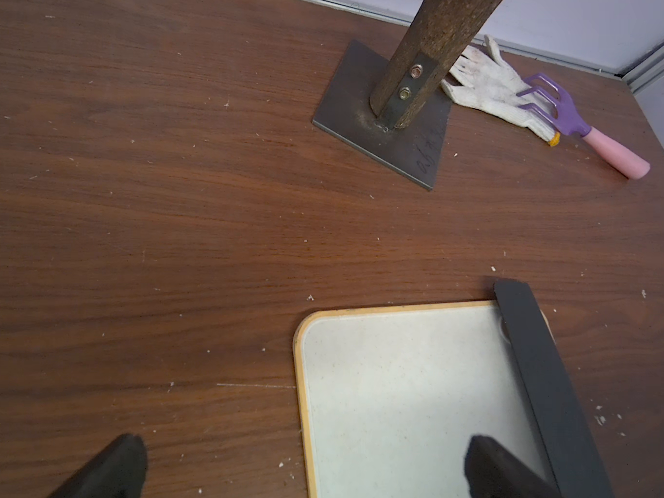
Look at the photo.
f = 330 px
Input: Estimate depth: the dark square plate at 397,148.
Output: 34.7 cm
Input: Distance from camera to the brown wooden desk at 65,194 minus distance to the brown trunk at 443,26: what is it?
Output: -4.3 cm
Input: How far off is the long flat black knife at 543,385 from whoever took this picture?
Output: 30.3 cm
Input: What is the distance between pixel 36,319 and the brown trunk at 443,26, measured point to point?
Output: 34.6 cm
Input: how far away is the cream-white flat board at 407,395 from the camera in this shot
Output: 25.7 cm
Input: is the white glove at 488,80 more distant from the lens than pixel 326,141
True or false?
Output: True
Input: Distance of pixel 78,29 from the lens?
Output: 27.3 cm
